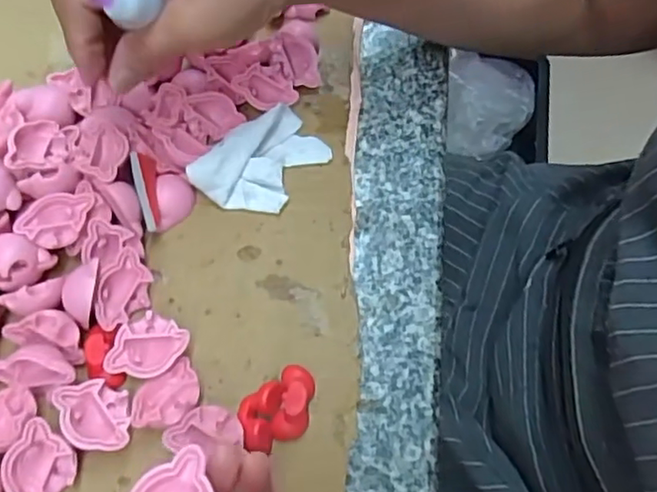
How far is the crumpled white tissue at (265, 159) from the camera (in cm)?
33.4
